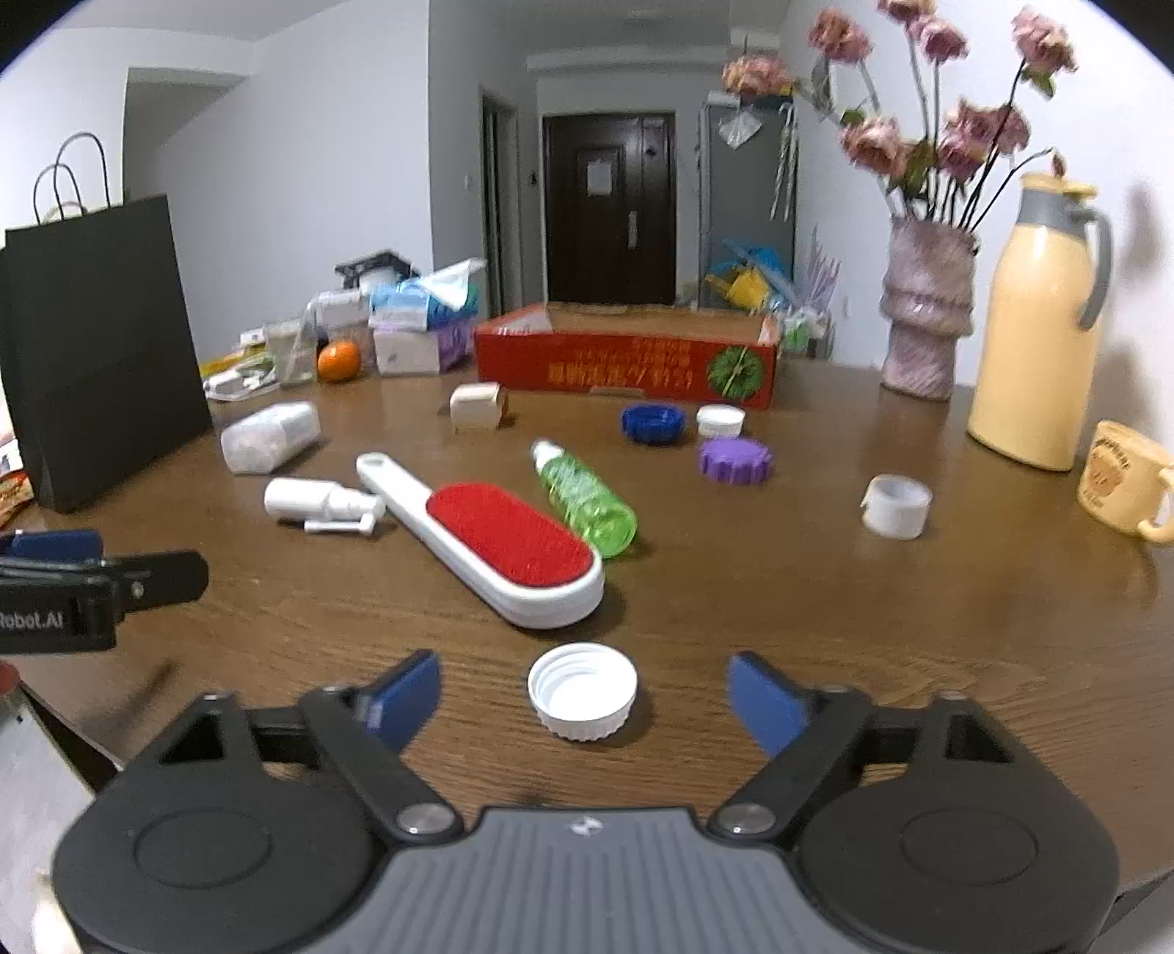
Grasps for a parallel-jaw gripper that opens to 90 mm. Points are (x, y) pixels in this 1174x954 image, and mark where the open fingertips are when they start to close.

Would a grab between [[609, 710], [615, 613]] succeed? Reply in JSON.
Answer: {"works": false, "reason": "finger_hits_object"}

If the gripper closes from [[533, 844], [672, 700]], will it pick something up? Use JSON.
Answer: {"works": false, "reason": "slips"}

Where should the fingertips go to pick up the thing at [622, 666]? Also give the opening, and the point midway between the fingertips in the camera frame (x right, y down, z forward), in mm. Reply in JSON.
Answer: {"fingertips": [[504, 705], [660, 699]], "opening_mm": 62, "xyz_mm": [-3, 69, 209]}

